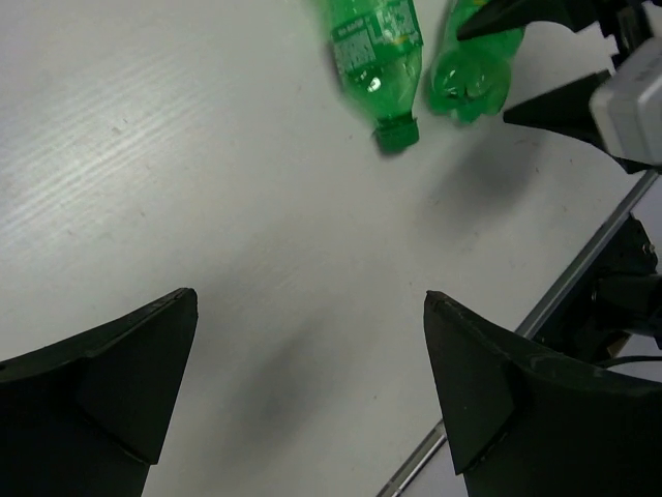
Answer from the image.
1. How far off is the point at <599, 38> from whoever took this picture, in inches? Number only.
16.9
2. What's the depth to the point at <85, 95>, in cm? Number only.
24.2
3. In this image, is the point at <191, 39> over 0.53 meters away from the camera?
No
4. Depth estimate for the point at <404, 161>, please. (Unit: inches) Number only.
13.2
